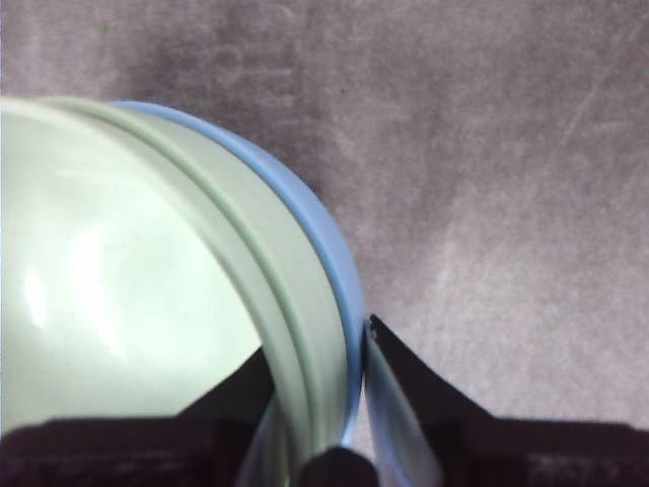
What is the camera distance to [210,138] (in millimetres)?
118

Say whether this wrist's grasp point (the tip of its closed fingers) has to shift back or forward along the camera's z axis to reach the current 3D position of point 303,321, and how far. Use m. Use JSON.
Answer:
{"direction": "back", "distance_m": 0.042}

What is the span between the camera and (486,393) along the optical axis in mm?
175

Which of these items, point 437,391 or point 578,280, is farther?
point 578,280

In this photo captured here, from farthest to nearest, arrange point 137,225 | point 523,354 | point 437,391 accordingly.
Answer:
point 523,354 > point 137,225 > point 437,391

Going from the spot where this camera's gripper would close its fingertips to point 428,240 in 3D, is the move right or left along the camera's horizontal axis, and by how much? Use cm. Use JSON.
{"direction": "right", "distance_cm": 3.6}

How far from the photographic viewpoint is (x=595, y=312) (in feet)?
0.53

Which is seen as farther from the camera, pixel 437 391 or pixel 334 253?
pixel 334 253

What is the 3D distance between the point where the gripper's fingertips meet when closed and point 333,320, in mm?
29

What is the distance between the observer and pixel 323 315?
102 millimetres

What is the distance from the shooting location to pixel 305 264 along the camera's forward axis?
10.2cm

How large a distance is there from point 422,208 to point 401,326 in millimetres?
47

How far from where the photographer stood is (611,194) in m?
0.15

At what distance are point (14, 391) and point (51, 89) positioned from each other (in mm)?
122

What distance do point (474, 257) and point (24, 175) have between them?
0.15m

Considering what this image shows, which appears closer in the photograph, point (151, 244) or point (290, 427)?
point (290, 427)

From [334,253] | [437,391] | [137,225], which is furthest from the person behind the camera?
[137,225]

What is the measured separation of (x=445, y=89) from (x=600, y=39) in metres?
0.05

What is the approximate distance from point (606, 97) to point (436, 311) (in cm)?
9.1

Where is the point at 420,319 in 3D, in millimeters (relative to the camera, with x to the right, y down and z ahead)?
(34, 30, 175)

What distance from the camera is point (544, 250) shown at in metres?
0.16

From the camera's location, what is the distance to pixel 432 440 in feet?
0.25

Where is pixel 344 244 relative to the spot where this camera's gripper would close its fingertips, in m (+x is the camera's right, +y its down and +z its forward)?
(0.004, -0.025, 0.031)

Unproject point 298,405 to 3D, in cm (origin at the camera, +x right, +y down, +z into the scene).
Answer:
(-0.7, 3.2, 9.0)

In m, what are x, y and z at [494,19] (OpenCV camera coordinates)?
(0.053, -0.073, 0.150)

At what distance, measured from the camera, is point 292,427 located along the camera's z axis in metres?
0.09

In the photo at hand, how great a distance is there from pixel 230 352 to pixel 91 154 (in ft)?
0.25
